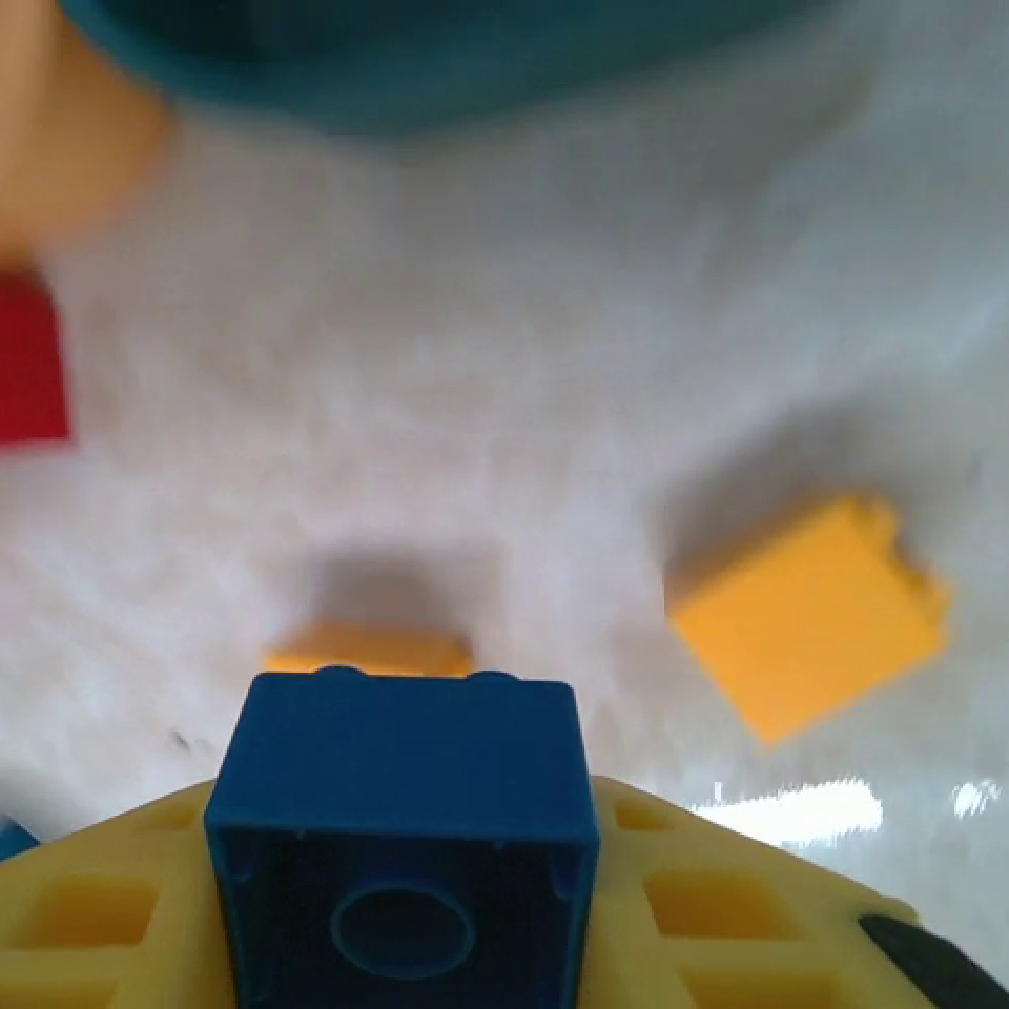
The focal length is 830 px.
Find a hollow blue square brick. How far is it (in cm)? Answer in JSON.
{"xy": [402, 829], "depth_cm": 6.3}
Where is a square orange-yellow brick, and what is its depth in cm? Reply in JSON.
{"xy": [808, 619], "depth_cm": 15.0}
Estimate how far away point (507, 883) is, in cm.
6.7
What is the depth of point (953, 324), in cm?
16.4
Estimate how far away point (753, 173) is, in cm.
17.1
